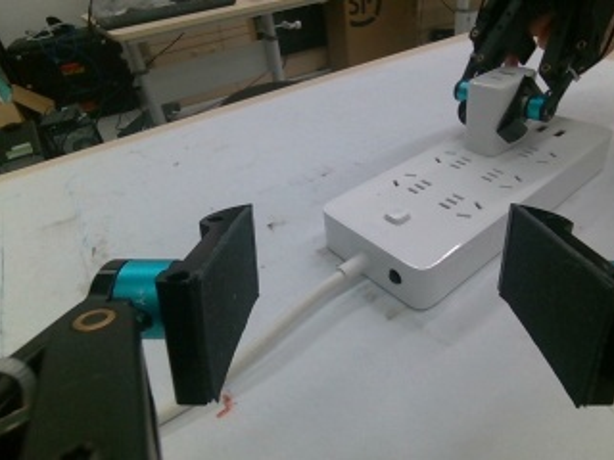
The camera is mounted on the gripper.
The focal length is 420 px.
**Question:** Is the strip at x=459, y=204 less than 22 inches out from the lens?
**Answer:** Yep.

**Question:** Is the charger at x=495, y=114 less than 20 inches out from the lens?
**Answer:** Yep.

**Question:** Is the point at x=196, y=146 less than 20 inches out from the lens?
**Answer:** Yep.

